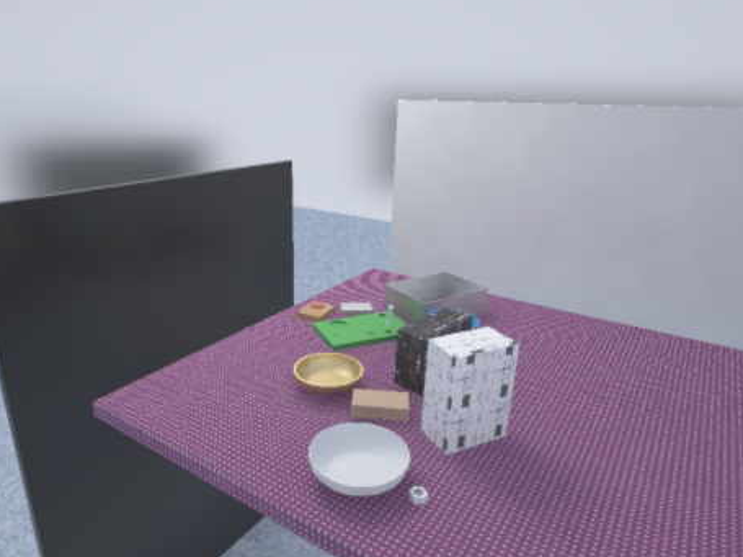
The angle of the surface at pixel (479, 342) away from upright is 90 deg.
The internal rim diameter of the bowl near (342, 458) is 5 inches.
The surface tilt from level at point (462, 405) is 90 deg.
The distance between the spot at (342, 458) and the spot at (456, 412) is 7 inches.
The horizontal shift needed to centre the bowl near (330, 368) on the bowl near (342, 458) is 9 inches.
